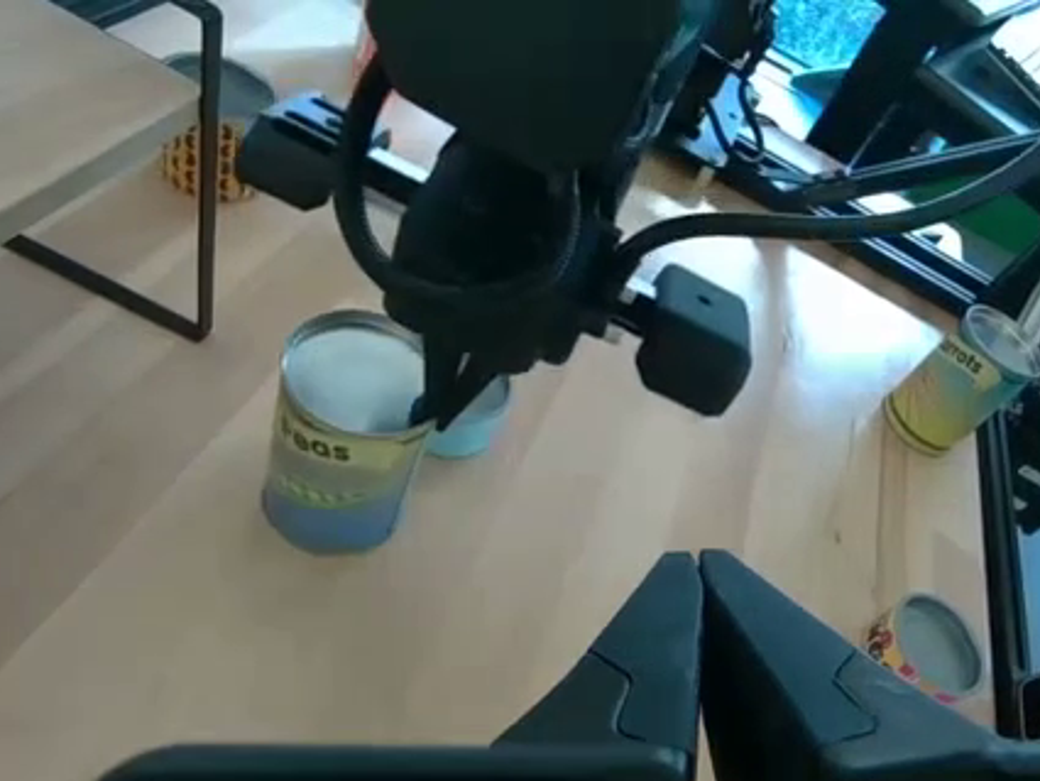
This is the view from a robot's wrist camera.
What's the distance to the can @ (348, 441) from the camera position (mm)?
312mm

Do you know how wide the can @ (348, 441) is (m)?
0.060m

